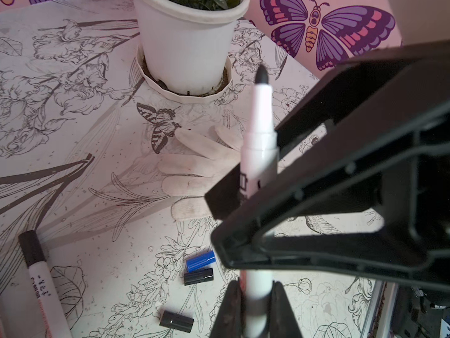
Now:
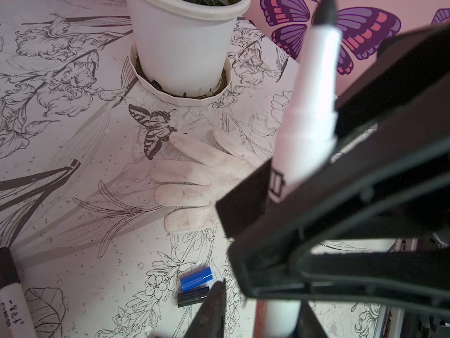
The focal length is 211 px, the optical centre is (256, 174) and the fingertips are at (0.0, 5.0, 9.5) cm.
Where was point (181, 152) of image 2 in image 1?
[186, 146]
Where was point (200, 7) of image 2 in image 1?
[201, 12]
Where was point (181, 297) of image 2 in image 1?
[187, 276]
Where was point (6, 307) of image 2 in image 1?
[35, 281]
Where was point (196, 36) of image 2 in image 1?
[198, 39]
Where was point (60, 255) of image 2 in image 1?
[79, 238]
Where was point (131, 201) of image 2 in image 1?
[140, 191]
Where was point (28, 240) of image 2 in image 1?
[51, 225]
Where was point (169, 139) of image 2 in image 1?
[175, 135]
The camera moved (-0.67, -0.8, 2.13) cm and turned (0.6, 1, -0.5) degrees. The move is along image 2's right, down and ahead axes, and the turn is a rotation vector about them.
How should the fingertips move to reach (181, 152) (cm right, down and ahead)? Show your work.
Same point in image 1: (186, 146)
Lens distortion: small
With the camera's turn undone = (186, 146) rotated by (-0.6, -1, 0.5) degrees = (182, 147)
Shift in y = 147 - 152 = -5 px, too small to triangulate
Estimated depth ≈ 29.8 cm
Right of the camera ≈ -10.5 cm
Down from the camera ≈ -2.9 cm
Offset = (right, down, depth) - fingertips = (-10.5, -2.9, 29.8) - (0.0, 5.0, 9.5) = (-10.5, -7.9, 20.3) cm
Between the fingers? no
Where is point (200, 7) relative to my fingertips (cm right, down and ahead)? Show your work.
Same point in image 1: (201, 12)
Lens distortion: small
With the camera's turn undone = (201, 12) rotated by (-0.6, -1, 0.5) degrees = (199, 14)
Shift in y = 14 - 7 = 7 px, too small to triangulate
Estimated depth ≈ 22.1 cm
Right of the camera ≈ -5.9 cm
Down from the camera ≈ -16.3 cm
Offset = (right, down, depth) - fingertips = (-5.9, -16.3, 22.1) - (0.0, 5.0, 9.5) = (-5.9, -21.3, 12.6) cm
Between the fingers? no
